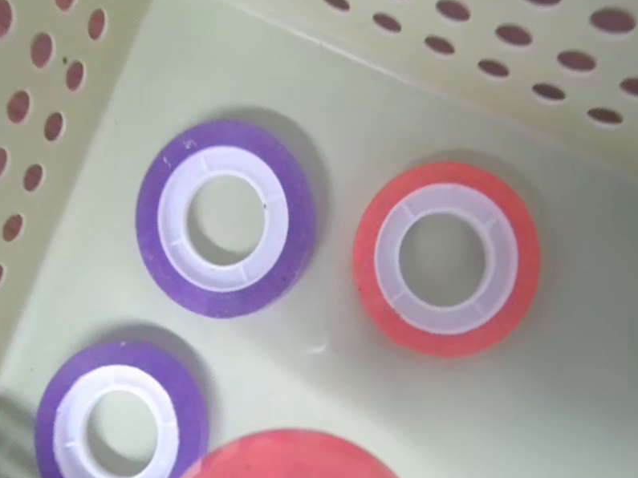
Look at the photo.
depth of pixel <1, 8> ... 126 millimetres.
pixel <610, 269> distance from lens ... 173 millimetres.
spatial distance pixel <1, 8> to pixel <371, 158> ... 109 millimetres.
